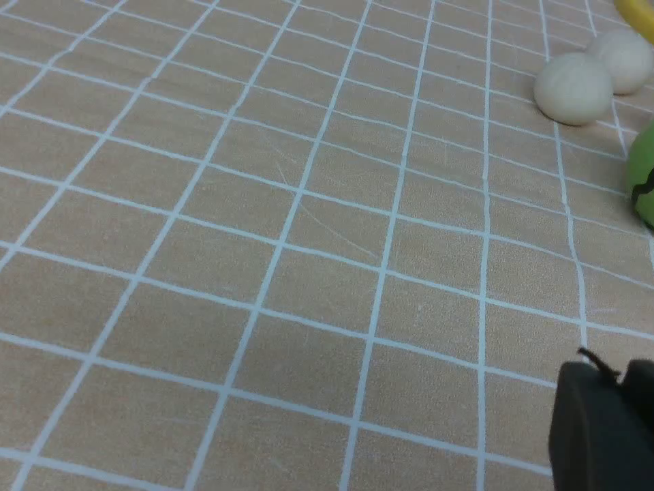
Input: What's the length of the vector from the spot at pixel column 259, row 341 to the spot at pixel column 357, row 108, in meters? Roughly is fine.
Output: 0.18 metres
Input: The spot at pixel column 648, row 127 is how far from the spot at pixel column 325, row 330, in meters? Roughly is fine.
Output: 0.22 metres
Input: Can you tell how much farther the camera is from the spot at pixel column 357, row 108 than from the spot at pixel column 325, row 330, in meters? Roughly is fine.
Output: 0.12 metres
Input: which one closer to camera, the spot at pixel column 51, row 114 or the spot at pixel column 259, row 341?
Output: the spot at pixel column 259, row 341
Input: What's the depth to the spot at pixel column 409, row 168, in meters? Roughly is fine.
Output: 0.34 metres
